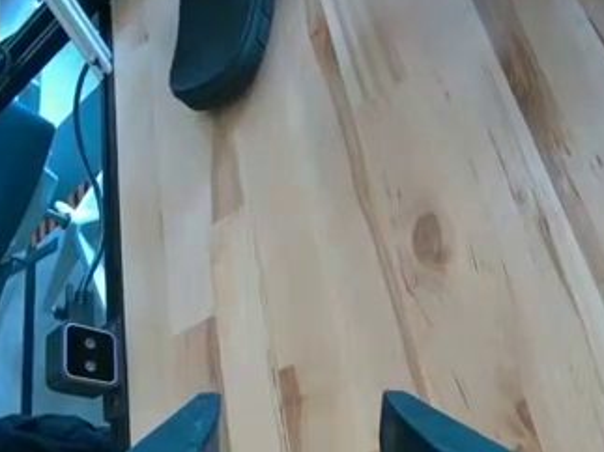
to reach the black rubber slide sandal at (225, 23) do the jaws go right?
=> no
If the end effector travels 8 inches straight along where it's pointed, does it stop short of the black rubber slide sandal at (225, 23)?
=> yes
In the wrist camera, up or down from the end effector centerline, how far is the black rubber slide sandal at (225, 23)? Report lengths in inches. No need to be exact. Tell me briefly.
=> Target offset 4 inches up.
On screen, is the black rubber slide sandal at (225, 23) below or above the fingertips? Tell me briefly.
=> The black rubber slide sandal at (225, 23) appears above the fingertips in the frame.
